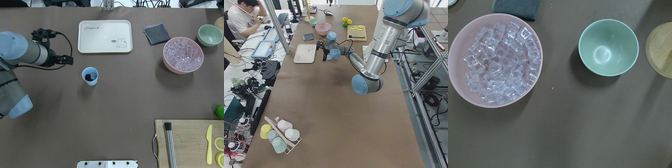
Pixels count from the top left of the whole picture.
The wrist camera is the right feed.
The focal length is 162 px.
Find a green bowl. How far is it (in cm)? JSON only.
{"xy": [608, 47], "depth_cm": 40.9}
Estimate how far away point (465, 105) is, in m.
0.413
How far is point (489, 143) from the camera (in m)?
0.397
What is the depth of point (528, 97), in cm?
41.1
